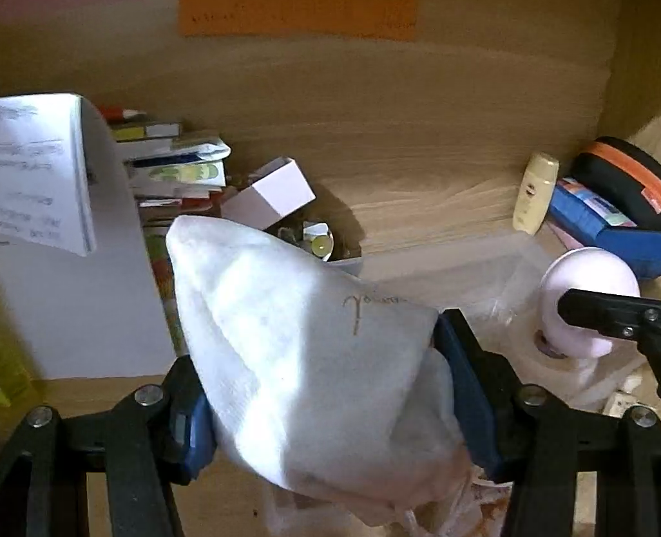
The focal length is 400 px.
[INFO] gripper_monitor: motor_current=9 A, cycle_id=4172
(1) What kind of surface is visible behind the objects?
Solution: The surface behind the objects is light brown wood or a wood-like panel.
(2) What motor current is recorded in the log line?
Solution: The recorded motor current is 9 A.
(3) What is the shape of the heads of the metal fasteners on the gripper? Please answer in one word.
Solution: Round
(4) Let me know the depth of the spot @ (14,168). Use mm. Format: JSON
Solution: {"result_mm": 123}
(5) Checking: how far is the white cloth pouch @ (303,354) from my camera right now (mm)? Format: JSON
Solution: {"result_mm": 91}
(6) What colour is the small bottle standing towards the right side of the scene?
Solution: Pale yellow
